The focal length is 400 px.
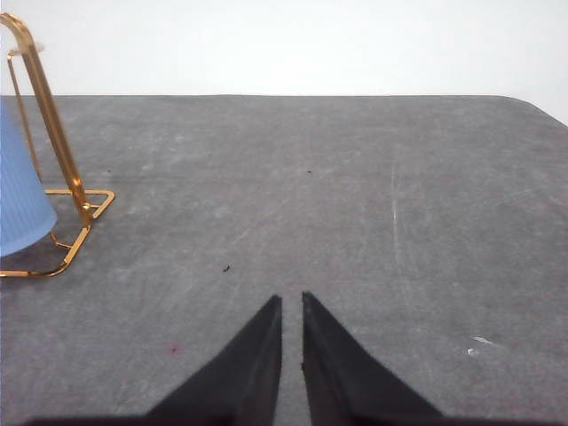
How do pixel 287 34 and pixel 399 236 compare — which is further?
pixel 287 34

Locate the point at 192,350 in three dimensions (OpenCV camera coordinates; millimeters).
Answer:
(-61, 85, 248)

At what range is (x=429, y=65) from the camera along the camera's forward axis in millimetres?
668

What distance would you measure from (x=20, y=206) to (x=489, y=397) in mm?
309

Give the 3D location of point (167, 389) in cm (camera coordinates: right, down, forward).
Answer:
(-7.0, 9.9, 22.6)

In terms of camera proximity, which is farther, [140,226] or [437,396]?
[140,226]

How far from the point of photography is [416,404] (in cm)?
7.0

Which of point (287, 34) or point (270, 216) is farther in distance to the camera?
point (287, 34)

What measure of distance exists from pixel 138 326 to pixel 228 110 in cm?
42.5

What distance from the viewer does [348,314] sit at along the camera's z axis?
0.273 meters

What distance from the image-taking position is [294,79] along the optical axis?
2.222 ft

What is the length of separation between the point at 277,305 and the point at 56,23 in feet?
2.297

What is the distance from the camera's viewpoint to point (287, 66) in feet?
2.183

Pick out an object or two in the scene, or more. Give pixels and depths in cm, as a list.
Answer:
- rack [56,137]: 30.5 cm

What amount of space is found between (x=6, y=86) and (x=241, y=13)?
0.429 m

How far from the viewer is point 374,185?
424mm

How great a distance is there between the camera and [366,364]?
0.083 meters

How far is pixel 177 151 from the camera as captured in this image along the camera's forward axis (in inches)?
19.41
